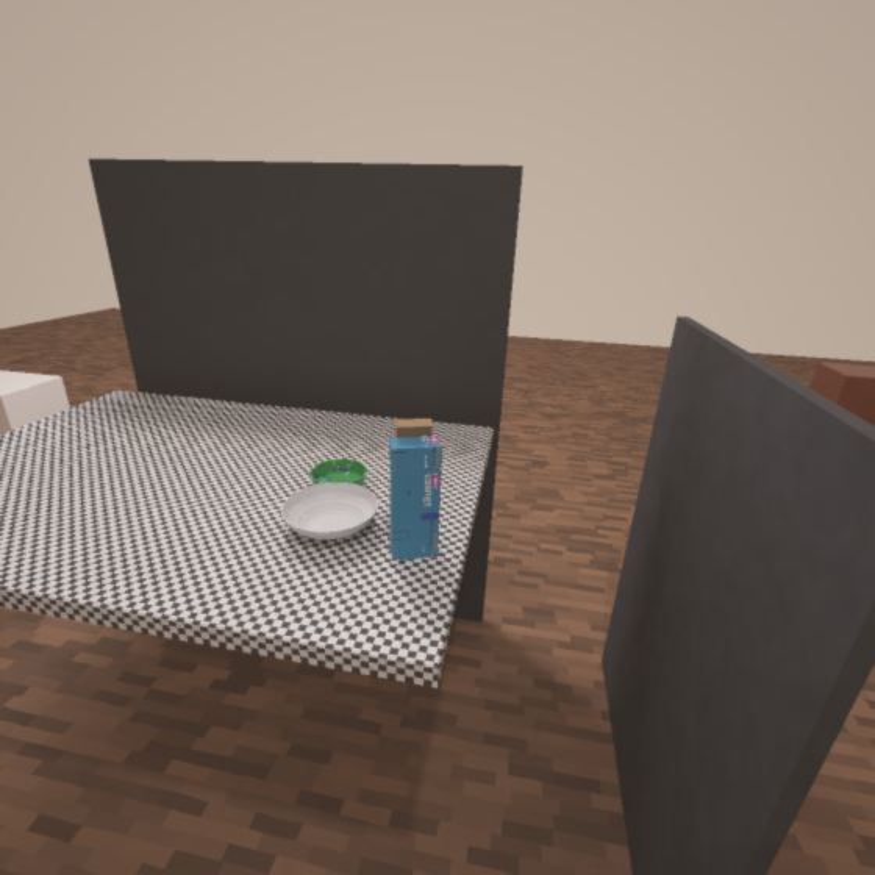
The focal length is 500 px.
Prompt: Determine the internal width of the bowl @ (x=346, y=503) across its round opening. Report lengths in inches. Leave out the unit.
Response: 5.0

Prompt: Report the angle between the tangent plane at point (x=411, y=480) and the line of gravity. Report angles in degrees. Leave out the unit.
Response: 0

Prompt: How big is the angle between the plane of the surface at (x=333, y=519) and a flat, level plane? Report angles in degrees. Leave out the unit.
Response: 2

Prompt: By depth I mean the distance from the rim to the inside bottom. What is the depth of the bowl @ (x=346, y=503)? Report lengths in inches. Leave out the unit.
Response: 1.3

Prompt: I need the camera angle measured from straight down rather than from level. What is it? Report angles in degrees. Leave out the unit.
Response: 67

